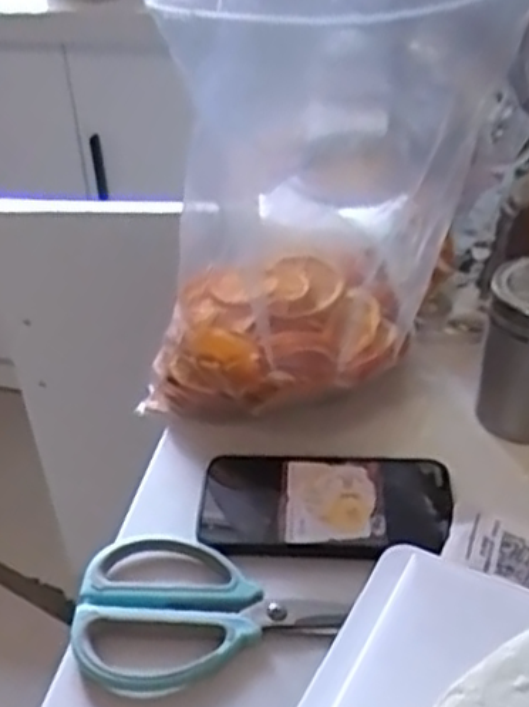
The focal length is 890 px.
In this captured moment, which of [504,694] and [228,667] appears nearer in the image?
[504,694]

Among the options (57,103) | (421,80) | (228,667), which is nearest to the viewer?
(228,667)

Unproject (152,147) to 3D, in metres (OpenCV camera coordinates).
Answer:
(-0.161, -0.295, 1.283)

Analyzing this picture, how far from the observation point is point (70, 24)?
1.291 meters

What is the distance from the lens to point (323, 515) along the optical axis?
1.726 feet

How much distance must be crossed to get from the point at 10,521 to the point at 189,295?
128.3 cm

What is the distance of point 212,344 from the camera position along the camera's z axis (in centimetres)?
55.4

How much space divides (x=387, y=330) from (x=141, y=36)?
836 mm

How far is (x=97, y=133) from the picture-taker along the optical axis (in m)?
1.369

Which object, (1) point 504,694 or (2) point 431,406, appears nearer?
(1) point 504,694

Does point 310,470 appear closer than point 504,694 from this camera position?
No

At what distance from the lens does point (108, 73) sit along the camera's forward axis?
1.271m

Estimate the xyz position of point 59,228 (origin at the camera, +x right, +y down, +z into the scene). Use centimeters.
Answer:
(-29.4, -17.8, 126.4)

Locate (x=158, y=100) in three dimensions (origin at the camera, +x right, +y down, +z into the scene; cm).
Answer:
(-14.5, -34.5, 122.4)

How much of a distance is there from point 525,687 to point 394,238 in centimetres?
46.3

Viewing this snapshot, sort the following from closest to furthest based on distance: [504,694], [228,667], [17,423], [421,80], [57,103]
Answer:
[504,694] < [228,667] < [421,80] < [57,103] < [17,423]

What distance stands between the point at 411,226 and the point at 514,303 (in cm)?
11.0

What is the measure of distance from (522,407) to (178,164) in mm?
813

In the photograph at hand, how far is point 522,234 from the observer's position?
1.983ft

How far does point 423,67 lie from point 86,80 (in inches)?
32.76

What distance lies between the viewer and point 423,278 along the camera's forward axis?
0.584 metres

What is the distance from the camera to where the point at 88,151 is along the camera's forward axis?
4.598 feet

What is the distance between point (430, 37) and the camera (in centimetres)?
54.7
